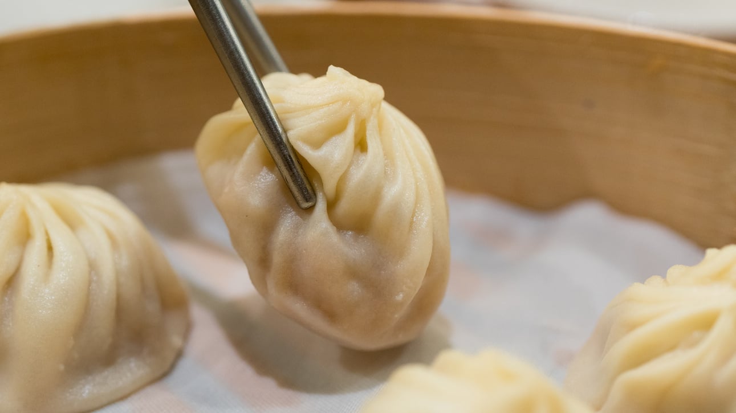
Tell me the distance from the viewpoint to the steamed dumpling at [350, 219]. In cm, please. Use a full sentence. The image puts the steamed dumpling at [350, 219] at a depth of 15.1 cm.
The point at [113, 298] is how far from the camera (cm)? Use a full sentence. The depth of the point at [113, 298] is 16.1 cm.
For the log: distance between the steamed dumpling at [350, 219] and the point at [531, 22] (cm)? Use a full sentence. The 3D distance between the steamed dumpling at [350, 219] and the point at [531, 22] comes to 7.7 cm.
Work out how far the point at [531, 22] is from the camera's viewpoint. In cm, please. Use a full sentence. From where the picture was taken, the point at [531, 22] is about 20.2 cm away.
How far is the point at [40, 294] away from the point at [113, 298] (cm)? Use a full sentence. The segment joining the point at [40, 294] and the point at [113, 298] has a length of 1.3 cm.
From the camera, how far is the point at [675, 219] (cm)? Use a full sentence. The z-distance from the camera to the point at [675, 219] is 19.8 cm.
